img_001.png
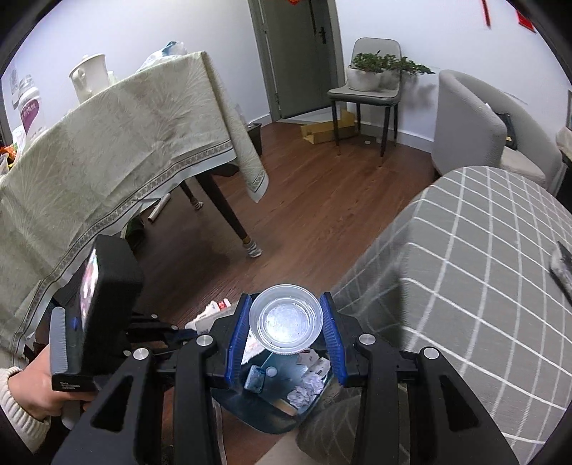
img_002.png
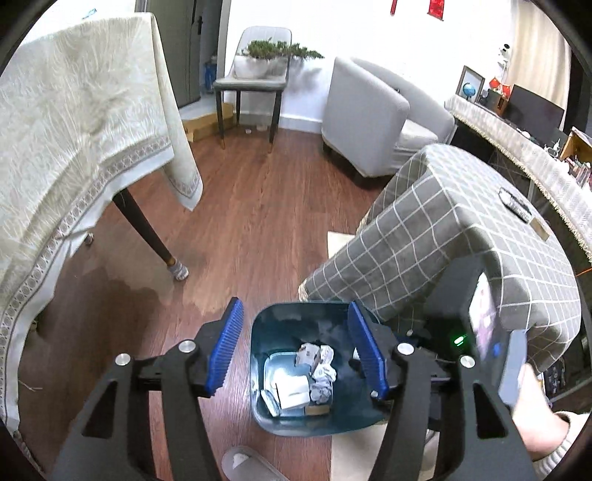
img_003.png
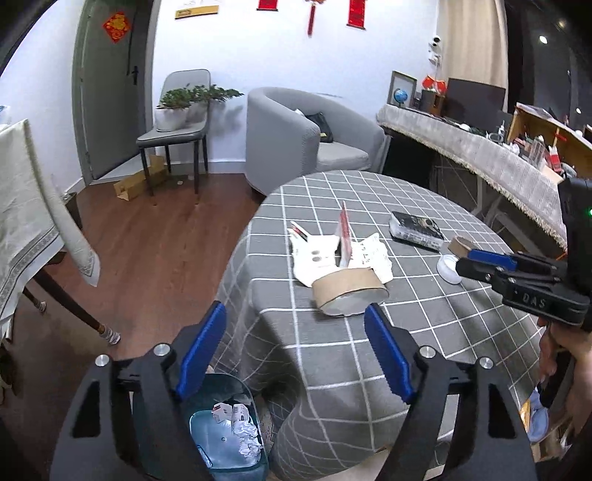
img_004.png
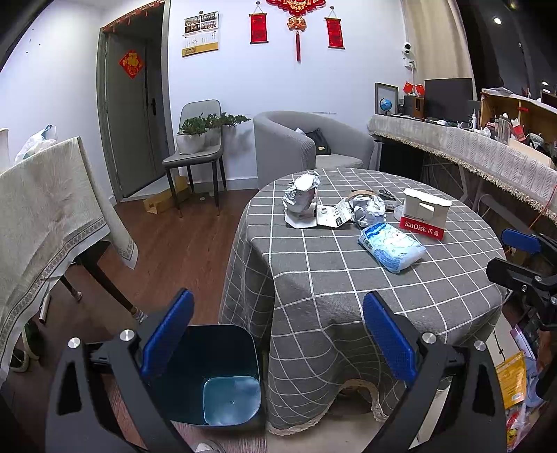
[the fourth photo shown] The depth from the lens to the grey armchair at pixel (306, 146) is 37.0 inches.
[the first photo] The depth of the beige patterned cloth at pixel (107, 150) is 11.3 inches.
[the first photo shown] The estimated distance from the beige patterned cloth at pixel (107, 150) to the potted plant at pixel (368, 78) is 51.1 inches.
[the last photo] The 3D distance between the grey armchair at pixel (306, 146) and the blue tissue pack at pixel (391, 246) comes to 32.7 inches.
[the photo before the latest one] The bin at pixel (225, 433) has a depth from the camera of 16.4 inches.
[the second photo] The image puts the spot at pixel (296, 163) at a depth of 48.5 inches.
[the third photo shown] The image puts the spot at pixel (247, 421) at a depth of 17.2 inches.
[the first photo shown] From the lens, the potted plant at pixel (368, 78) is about 37.2 inches away.
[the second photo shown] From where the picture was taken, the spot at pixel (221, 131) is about 47.5 inches away.
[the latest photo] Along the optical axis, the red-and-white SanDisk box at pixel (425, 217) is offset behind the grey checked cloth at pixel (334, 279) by 2.5 inches.
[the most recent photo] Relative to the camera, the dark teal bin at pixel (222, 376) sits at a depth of 20.9 inches.
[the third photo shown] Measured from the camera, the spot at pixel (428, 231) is 10.1 inches away.
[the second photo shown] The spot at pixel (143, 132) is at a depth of 10.4 inches.
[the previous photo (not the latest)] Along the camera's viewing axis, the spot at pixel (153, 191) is 52.5 inches out.
